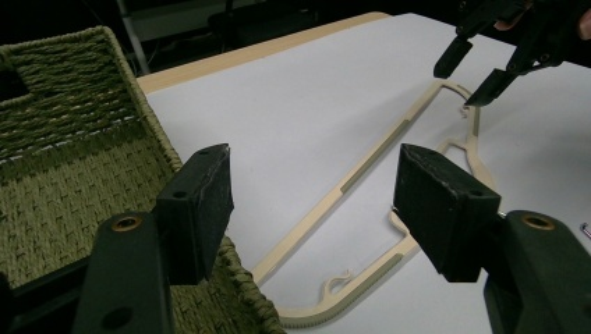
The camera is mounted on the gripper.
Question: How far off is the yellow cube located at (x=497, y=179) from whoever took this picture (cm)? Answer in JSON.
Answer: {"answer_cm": null}

